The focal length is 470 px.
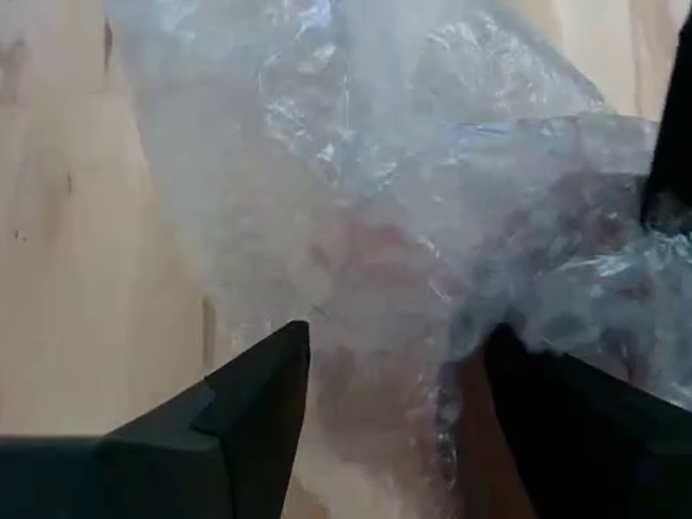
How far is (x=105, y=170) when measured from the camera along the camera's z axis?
0.189m

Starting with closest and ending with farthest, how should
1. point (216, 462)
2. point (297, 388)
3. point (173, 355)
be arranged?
point (216, 462), point (297, 388), point (173, 355)

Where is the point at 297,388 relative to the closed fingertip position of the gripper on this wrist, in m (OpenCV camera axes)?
(-0.023, 0.006, -0.015)

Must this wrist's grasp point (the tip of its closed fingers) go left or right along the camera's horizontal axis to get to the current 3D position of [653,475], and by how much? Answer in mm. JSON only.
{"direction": "right", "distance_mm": 24}

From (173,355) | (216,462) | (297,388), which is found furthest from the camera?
(173,355)

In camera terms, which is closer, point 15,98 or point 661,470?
point 661,470

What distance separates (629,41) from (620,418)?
0.242 meters

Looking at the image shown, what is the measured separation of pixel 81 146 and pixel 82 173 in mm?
12

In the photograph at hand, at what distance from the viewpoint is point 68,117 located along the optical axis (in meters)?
0.194

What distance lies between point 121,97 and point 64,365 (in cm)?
11.0

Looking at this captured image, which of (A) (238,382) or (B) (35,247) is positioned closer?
(A) (238,382)

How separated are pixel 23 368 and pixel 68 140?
0.090m

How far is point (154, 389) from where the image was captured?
169 millimetres

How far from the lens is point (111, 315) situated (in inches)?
6.87

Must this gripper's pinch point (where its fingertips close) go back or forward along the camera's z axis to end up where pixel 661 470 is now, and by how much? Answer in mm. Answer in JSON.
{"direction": "back", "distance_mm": 56}

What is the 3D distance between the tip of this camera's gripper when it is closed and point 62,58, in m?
0.194

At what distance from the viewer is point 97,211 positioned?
0.605 feet

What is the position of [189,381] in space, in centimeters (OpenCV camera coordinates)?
(-5.7, 4.4, 17.0)

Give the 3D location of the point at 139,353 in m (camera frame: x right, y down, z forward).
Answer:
(-0.075, 0.035, 0.172)

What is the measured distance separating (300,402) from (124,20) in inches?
6.98

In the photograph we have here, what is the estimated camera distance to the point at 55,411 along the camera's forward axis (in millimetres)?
164

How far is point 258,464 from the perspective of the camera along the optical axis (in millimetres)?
71

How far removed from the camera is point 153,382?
0.556 ft

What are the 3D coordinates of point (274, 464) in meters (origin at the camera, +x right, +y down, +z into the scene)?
(-0.012, 0.035, 0.079)

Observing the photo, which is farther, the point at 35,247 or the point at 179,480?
the point at 35,247

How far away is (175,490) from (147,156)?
0.168 meters

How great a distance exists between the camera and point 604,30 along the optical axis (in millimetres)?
233
